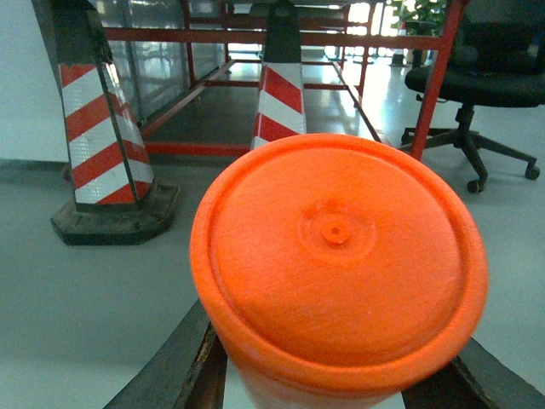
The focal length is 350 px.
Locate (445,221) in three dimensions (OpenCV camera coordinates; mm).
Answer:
(31, 2, 63)

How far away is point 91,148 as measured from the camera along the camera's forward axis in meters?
0.985

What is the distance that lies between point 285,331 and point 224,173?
31 millimetres

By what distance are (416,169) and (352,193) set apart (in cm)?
1.4

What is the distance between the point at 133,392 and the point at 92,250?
1.116m

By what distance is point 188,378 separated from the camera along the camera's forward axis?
0.062 metres

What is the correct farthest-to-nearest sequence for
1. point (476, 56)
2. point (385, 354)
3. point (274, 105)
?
point (476, 56), point (274, 105), point (385, 354)

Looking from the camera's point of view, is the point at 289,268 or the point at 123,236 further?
the point at 123,236

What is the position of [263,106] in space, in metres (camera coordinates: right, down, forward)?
(-0.042, -0.305, 0.986)

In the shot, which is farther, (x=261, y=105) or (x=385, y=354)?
(x=261, y=105)

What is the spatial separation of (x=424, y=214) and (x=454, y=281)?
13 mm

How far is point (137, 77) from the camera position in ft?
5.852

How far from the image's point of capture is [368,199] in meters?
0.064

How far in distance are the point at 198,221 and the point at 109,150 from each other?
3.481 feet

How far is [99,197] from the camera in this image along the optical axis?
1.045 meters

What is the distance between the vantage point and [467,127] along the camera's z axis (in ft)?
5.093

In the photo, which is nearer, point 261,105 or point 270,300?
point 270,300

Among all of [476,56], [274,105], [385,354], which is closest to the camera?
[385,354]

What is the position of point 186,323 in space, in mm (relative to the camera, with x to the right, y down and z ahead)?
(-20, 24, 74)

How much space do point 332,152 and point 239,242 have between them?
0.025 meters

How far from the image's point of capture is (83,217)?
1.052m

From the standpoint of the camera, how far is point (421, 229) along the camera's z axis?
2.47 inches

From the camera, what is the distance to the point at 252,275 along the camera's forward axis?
2.36 inches
